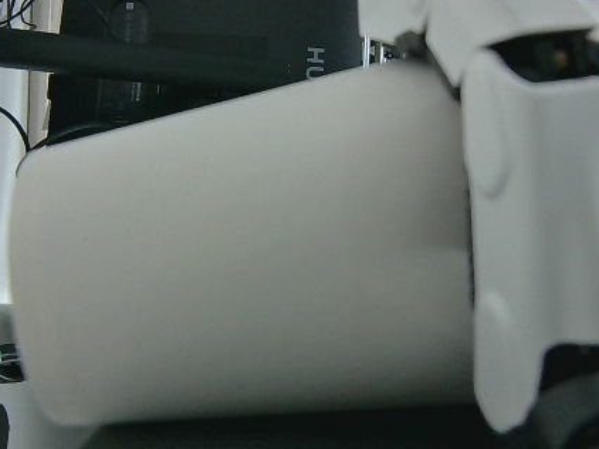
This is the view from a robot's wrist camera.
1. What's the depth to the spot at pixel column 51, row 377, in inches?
5 inches
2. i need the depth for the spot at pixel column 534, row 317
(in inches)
3 inches
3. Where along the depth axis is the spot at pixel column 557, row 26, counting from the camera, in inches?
3 inches
